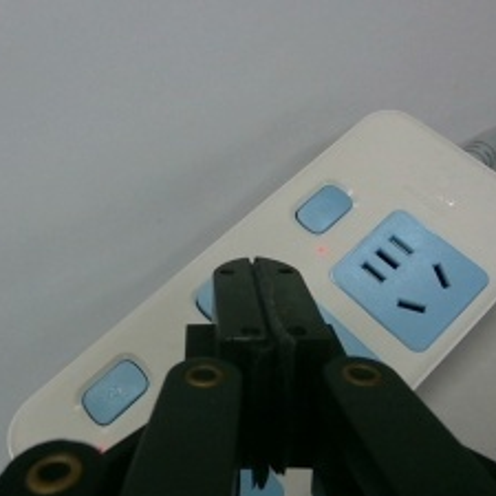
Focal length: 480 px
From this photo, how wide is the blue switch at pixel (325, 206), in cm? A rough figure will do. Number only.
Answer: 1
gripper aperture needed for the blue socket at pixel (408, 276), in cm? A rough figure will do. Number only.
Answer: 3
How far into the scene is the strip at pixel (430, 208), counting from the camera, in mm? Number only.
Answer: 152
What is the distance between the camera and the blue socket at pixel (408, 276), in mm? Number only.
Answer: 142
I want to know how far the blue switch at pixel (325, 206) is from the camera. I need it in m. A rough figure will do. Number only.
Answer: 0.15
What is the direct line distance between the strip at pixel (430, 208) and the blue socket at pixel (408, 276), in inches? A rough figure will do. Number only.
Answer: 1
